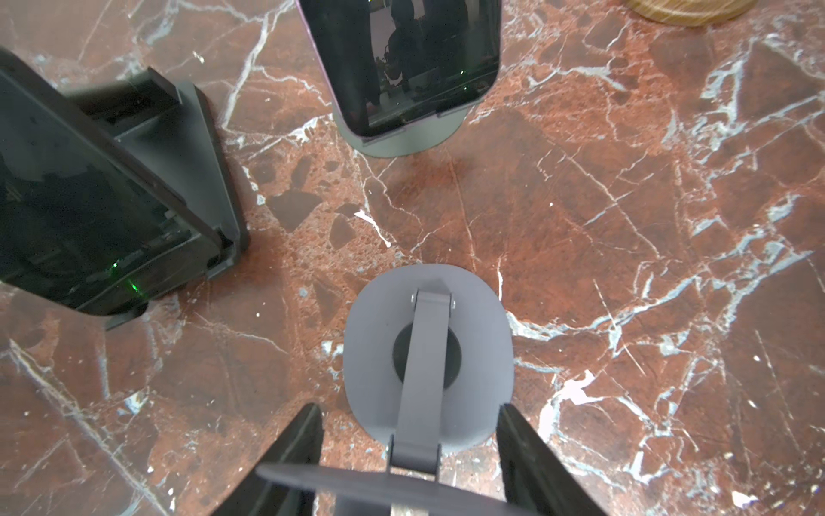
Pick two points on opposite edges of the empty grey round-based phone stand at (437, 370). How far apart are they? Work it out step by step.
True size ~ 8.2 cm
Endpoints: (343, 370), (513, 370)
Size in pixels = 513 - 343 = 170 px
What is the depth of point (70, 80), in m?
0.204
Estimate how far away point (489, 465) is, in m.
0.132
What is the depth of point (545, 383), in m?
0.136
